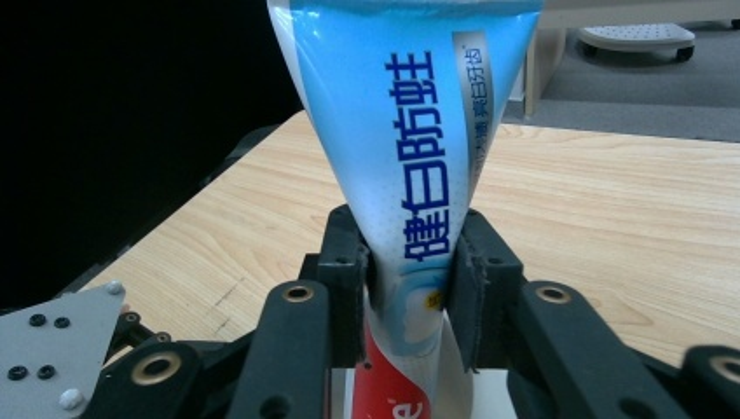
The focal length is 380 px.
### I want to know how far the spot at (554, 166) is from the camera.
I'd estimate 319 millimeters.

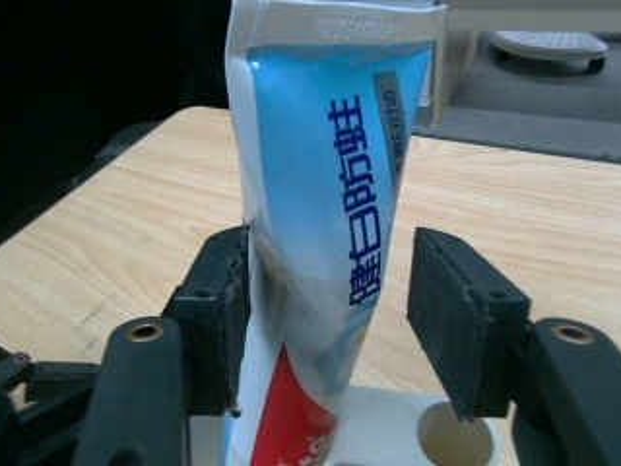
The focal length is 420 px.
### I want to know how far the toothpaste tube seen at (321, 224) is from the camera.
I'd estimate 76 millimeters.

